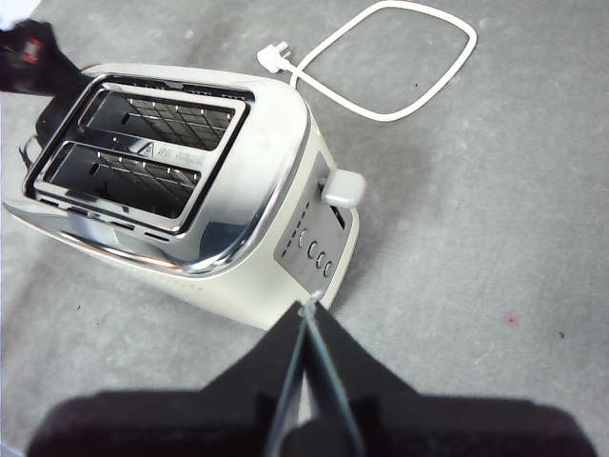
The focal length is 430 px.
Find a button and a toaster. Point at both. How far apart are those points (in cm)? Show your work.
Button: at (314, 247), depth ~ 32.4 cm
Toaster: at (195, 178), depth ~ 30.0 cm
Difference in the image plane ~ 9.7 cm
Depth difference = 32.4 - 30.0 = 2.4 cm
Total distance = sqrt(difference in the image plane**2 + depth difference**2) = sqrt(9.7**2 + 2.4**2) = 10.0 cm
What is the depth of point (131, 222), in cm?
28.4
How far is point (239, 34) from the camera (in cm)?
63.5
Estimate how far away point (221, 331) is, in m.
0.434
